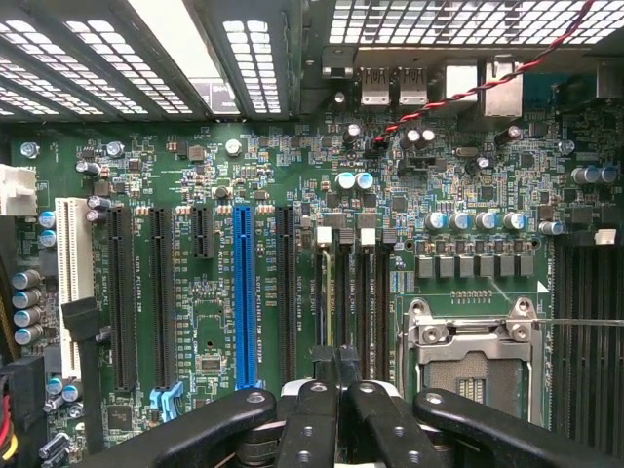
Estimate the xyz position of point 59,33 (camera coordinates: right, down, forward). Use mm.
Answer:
(-68, -56, 103)

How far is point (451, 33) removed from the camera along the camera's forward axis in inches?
5.85

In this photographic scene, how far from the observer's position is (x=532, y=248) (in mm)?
201

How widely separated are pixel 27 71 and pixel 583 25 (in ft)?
0.66

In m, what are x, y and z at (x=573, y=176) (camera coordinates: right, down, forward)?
(0.138, -0.033, 0.199)

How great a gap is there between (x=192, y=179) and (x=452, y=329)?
0.506ft

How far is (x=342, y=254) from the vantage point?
0.638ft

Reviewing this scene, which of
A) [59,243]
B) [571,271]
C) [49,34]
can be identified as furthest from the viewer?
[571,271]

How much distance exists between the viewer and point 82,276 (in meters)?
0.18

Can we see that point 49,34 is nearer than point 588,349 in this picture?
Yes

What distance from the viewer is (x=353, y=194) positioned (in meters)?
0.20

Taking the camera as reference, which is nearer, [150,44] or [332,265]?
[150,44]

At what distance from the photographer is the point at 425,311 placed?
7.84 inches

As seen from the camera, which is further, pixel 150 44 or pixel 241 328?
pixel 241 328

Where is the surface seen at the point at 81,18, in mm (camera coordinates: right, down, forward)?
(-58, -56, 96)

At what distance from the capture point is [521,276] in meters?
0.20

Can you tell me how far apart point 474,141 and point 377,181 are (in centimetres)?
5.5

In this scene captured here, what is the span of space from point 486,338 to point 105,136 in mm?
219

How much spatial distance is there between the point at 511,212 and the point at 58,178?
0.760 feet

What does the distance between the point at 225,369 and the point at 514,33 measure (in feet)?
0.66

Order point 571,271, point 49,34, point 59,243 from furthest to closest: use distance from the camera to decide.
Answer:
point 571,271
point 59,243
point 49,34

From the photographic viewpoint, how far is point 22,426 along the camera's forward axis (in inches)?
6.96

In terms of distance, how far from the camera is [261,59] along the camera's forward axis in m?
0.12
